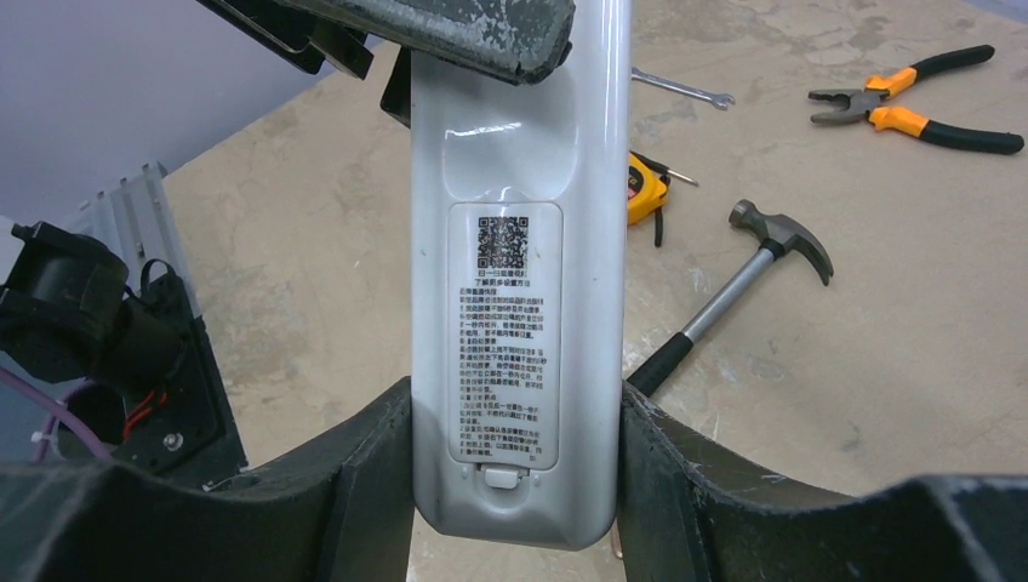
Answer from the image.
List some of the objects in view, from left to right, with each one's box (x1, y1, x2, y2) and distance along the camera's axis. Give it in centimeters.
hammer: [628, 199, 834, 396]; 35.9 cm
yellow tape measure: [628, 153, 669, 224]; 40.0 cm
orange and black pliers: [809, 45, 1024, 154]; 40.5 cm

